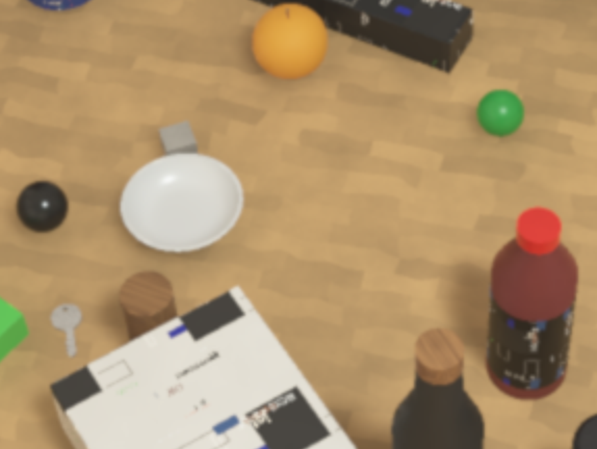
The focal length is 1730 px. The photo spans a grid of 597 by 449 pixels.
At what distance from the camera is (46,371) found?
1334mm

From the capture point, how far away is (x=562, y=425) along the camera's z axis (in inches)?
50.54

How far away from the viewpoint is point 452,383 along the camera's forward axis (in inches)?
41.90

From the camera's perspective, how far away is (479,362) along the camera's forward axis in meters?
1.32

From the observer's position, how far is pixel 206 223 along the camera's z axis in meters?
1.41

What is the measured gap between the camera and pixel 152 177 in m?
1.43

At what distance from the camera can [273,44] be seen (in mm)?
1456

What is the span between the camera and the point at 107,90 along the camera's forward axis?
150.2 centimetres

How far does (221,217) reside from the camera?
1.41 metres
